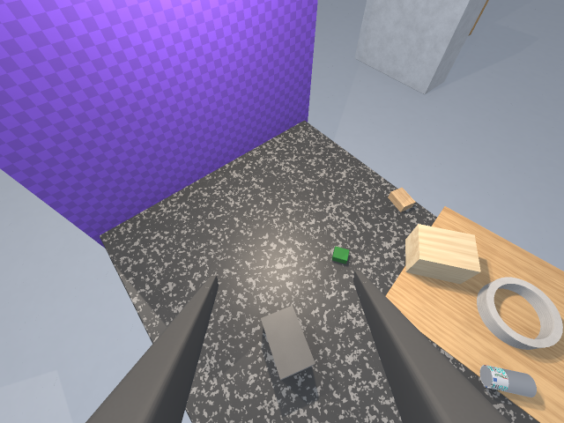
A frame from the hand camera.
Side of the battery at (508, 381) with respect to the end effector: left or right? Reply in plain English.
Compared with the jaws, the battery at (508, 381) is off to the right.
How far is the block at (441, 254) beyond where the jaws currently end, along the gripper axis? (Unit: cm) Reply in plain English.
The gripper's remaining advance to be level with the block at (441, 254) is 23.3 centimetres.
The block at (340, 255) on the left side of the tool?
no
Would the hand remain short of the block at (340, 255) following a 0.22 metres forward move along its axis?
yes
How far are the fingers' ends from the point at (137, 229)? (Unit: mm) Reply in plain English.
Right now, the point at (137, 229) is 450 millimetres from the gripper tips.
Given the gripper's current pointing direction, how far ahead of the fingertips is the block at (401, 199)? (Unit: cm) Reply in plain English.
The along-axis distance from the fingertips to the block at (401, 199) works out to 36.1 centimetres.
